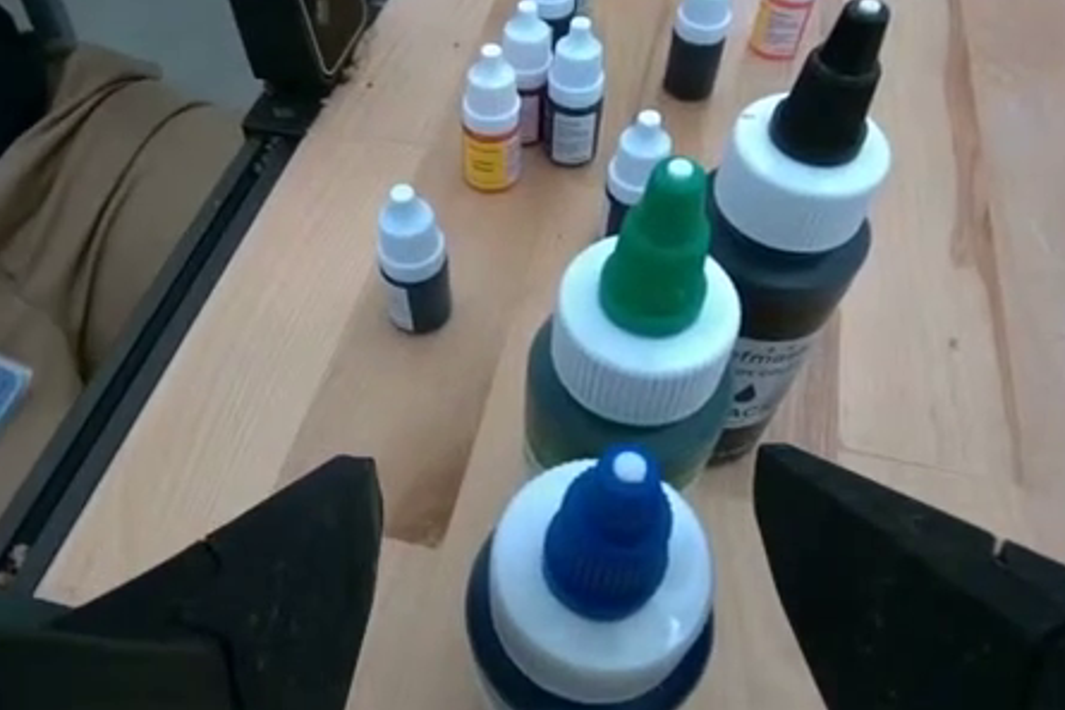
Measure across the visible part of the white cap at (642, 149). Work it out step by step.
Real span ≈ 2.4 cm
Endpoints: (611, 193), (662, 121)
Span in the image = sqrt((662 - 611)^2 + (193 - 121)^2) = 88 px
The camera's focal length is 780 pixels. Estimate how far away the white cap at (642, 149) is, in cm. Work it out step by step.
Depth = focal length * real span / span in the image = 780 * 2.4 / 88 = 21.3 cm
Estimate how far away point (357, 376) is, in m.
0.219
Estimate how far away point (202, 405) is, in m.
0.214
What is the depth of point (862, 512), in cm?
8.3
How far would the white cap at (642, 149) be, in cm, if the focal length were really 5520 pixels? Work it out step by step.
Depth = focal length * real span / span in the image = 5520 * 2.4 / 88 = 150.5 cm
